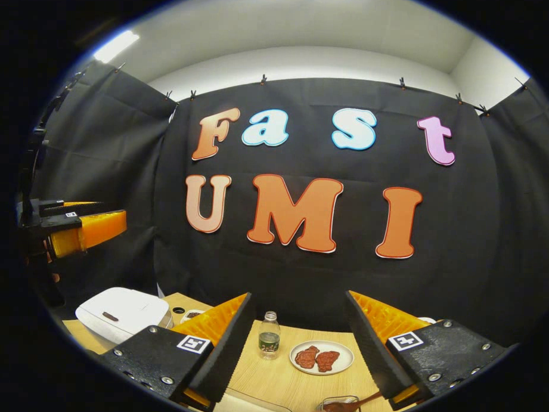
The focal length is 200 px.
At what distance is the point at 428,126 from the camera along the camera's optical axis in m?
0.605

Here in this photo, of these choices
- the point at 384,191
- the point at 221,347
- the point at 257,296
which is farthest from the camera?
the point at 257,296

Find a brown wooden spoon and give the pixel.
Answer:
(357,404)

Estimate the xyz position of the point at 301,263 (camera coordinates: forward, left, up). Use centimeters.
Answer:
(70.9, -10.1, -25.4)

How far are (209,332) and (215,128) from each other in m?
0.999

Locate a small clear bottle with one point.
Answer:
[269, 342]

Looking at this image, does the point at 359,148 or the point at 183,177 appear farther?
the point at 183,177

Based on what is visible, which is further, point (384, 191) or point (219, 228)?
point (219, 228)

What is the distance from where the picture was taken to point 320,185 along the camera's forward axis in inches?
28.52

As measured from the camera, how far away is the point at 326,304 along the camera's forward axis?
2.139 ft

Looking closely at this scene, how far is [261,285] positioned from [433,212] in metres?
0.787

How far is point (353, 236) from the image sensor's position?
2.170 feet

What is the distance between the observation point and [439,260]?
524mm

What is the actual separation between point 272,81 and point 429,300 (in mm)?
1427

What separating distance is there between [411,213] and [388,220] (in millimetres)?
104

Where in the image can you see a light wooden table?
[295, 379]

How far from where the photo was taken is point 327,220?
70.0 centimetres

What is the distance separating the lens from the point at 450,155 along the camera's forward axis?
1.838ft

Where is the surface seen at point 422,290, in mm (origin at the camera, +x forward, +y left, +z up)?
(526, -584, -386)

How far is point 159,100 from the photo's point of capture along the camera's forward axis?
88.3cm
